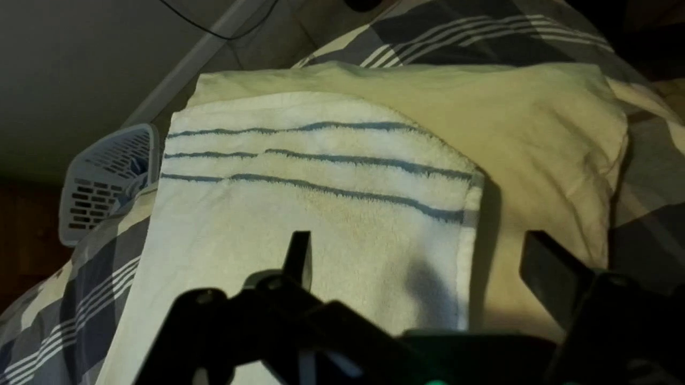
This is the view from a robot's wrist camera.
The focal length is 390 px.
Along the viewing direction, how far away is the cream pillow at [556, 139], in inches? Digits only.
10.0
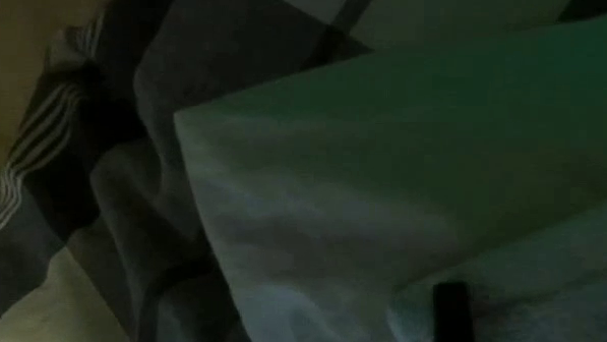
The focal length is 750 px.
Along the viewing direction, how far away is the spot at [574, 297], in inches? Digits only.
5.9
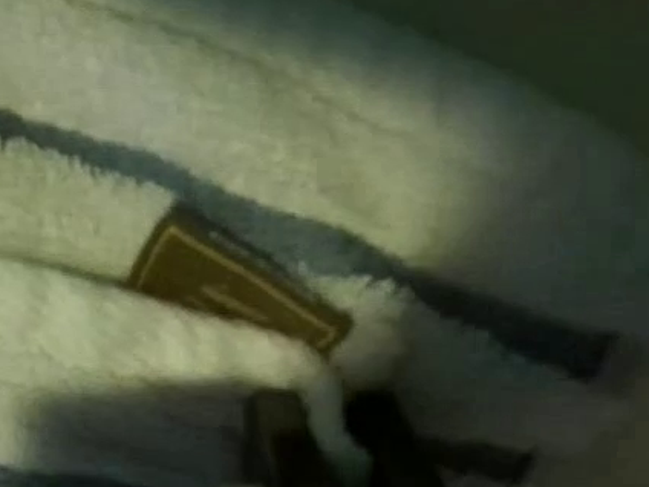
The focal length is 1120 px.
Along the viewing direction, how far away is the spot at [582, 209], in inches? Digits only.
6.6
